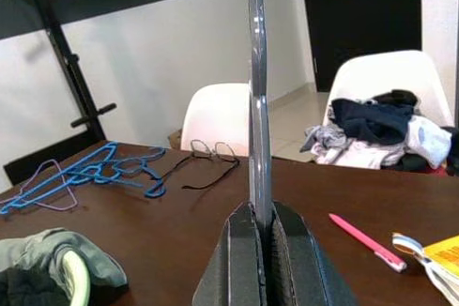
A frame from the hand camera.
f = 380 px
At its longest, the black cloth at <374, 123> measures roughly nineteen centimetres.
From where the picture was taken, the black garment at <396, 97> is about one hundred one centimetres away.
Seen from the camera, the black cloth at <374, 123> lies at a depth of ninety centimetres.
